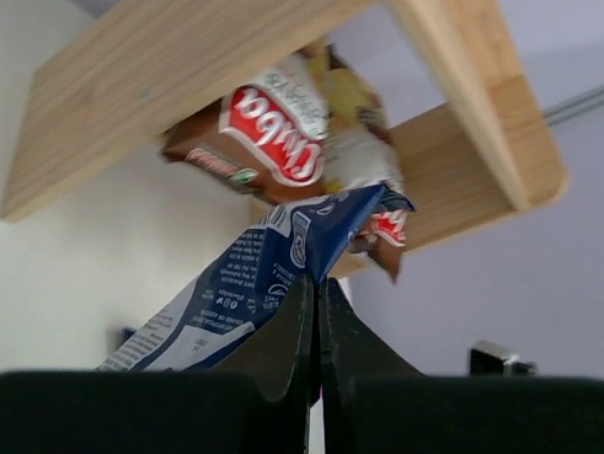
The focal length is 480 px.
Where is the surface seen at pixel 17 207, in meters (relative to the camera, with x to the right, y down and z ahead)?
(-0.270, -0.019, 0.465)

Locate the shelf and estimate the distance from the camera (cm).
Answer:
(225, 30), 36.0 cm

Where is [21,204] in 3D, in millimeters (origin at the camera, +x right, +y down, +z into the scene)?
(-264, -21, 462)

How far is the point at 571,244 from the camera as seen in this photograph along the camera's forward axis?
0.88 metres

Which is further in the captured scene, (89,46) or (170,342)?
(89,46)

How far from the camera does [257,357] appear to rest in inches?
3.22

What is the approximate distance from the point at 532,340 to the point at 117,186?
0.75 metres

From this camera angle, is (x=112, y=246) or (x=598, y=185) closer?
(x=112, y=246)

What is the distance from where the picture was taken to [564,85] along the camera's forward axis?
0.89 metres

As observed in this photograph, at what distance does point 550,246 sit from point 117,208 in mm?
769

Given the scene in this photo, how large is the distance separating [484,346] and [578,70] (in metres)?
0.65

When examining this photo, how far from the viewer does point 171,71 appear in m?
0.39

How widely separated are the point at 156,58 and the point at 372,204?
31.9 cm

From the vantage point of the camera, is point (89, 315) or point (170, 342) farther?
point (89, 315)

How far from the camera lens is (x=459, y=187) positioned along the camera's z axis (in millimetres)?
622

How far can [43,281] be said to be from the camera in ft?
1.61

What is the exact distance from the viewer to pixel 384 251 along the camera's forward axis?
1.974 ft

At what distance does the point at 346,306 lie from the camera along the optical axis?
0.11 m

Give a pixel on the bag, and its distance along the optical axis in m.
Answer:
(256,277), 0.158 m
